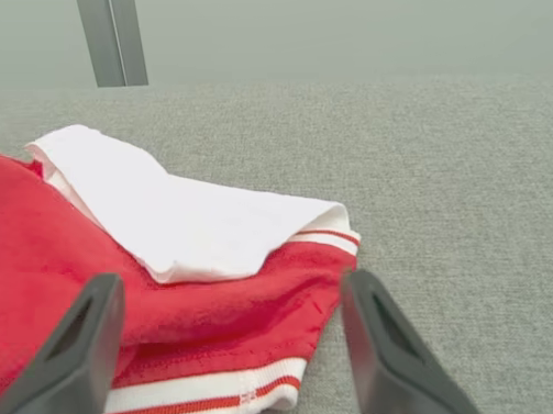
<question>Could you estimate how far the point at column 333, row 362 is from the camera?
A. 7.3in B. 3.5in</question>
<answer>A. 7.3in</answer>
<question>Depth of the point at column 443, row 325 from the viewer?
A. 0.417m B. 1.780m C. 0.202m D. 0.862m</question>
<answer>C. 0.202m</answer>
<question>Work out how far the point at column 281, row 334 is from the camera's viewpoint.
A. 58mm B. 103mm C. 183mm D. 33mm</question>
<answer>C. 183mm</answer>
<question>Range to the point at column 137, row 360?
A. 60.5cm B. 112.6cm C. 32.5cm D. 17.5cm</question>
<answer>D. 17.5cm</answer>
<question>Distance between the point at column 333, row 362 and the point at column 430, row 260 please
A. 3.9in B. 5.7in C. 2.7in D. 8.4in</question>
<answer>C. 2.7in</answer>
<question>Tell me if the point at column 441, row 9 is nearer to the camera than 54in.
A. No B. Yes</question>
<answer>B. Yes</answer>
